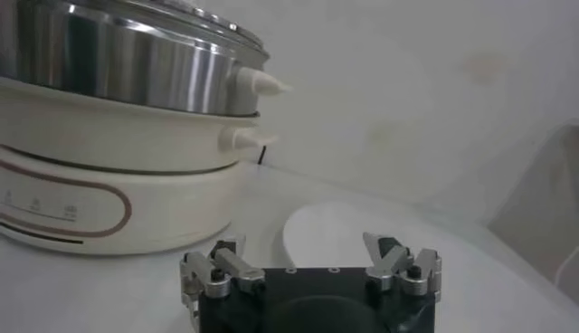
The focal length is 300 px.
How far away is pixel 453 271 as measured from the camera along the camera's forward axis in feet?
1.323

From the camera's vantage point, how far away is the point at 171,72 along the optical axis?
244mm

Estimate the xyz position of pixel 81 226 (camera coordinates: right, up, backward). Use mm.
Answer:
(-176, -46, -248)

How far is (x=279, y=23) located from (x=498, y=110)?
1.649 ft

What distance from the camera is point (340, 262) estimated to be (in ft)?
1.162

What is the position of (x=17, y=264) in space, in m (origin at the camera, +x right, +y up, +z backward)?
(-0.230, -0.078, -0.247)

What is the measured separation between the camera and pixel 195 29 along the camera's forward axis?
0.248m

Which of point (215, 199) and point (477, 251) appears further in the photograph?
point (477, 251)

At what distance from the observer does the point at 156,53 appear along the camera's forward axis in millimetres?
234

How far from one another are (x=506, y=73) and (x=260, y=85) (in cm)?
57.8

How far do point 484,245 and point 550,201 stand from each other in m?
0.246

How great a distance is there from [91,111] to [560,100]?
0.800m

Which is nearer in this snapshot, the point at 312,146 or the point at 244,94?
the point at 244,94

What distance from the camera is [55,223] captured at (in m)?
0.243

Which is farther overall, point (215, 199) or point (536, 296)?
point (536, 296)

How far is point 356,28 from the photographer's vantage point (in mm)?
631

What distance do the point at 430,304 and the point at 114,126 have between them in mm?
247

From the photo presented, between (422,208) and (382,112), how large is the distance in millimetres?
234

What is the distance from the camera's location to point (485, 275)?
1.297 feet

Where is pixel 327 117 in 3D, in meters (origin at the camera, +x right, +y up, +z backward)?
(0.082, 0.124, -0.674)

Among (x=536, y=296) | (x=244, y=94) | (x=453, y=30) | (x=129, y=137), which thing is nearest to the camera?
(x=129, y=137)

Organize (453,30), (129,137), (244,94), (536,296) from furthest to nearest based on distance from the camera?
(453,30) → (536,296) → (244,94) → (129,137)

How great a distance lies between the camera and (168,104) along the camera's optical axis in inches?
9.78
